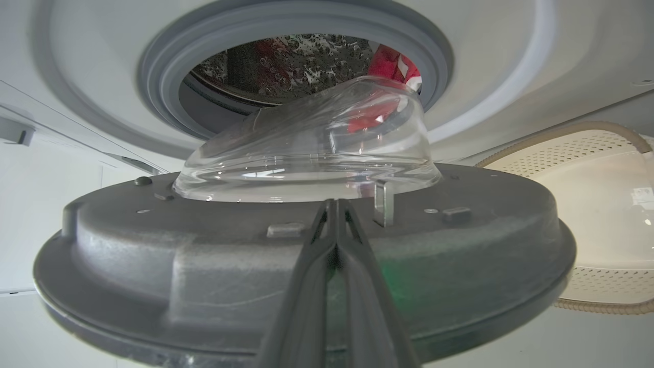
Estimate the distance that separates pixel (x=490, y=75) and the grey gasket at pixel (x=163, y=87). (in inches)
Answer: Around 11.3 inches.
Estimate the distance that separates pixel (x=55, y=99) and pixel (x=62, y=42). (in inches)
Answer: Around 3.1 inches.
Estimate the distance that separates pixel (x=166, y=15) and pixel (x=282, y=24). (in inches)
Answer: Around 2.8 inches.
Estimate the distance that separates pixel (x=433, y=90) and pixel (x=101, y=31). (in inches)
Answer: Around 10.3 inches.
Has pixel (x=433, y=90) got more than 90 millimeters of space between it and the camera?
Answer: Yes.
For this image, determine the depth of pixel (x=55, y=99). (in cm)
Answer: Pixel (x=55, y=99) sits about 21.5 centimeters away.
